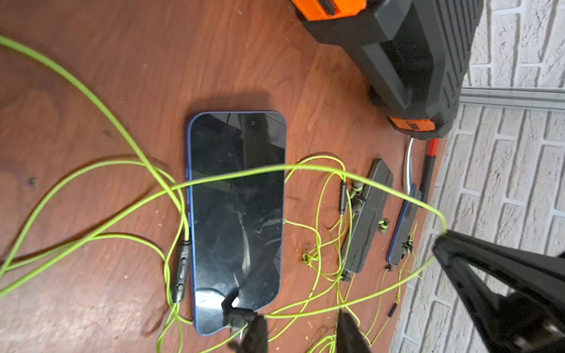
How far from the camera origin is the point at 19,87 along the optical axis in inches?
4.67

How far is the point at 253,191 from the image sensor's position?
207mm

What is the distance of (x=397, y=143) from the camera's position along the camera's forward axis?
431mm

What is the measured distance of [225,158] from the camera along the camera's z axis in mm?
186

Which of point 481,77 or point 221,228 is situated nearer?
point 221,228

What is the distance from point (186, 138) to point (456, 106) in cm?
34.4

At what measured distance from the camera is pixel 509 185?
0.652 meters

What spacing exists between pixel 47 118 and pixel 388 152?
0.384 m

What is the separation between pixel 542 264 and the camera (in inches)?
6.66

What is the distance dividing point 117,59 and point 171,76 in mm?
27

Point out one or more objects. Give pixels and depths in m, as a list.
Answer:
- wired earphones [181, 274]: 0.190 m
- blue-edged phone [237, 215]: 0.203 m
- wooden table [81, 31]: 0.128 m

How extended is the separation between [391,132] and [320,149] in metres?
0.182

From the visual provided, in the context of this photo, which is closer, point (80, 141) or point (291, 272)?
point (80, 141)

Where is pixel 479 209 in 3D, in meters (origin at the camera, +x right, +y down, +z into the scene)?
(0.501, 0.079, 0.683)

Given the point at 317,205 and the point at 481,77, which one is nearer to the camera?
the point at 317,205

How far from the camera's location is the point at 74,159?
13.7 centimetres

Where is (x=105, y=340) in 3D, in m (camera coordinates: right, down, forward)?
(-0.094, 0.082, 0.165)

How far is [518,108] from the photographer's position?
0.663 m
